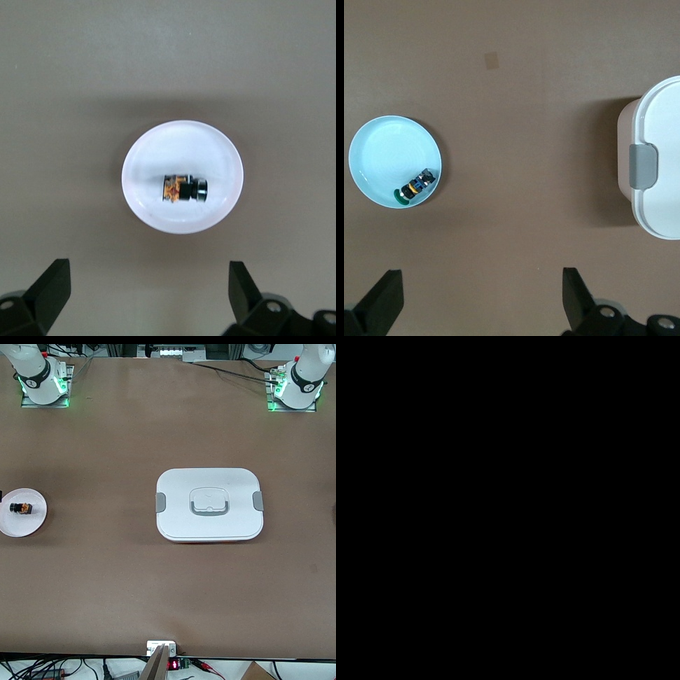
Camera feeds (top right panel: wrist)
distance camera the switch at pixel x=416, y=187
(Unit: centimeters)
50.7 cm
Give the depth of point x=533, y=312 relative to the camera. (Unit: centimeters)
59.8 cm
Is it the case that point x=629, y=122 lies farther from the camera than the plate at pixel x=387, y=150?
No
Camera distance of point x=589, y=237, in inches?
22.3 in
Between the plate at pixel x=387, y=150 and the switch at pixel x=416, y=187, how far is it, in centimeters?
10.3 cm
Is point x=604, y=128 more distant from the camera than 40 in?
No
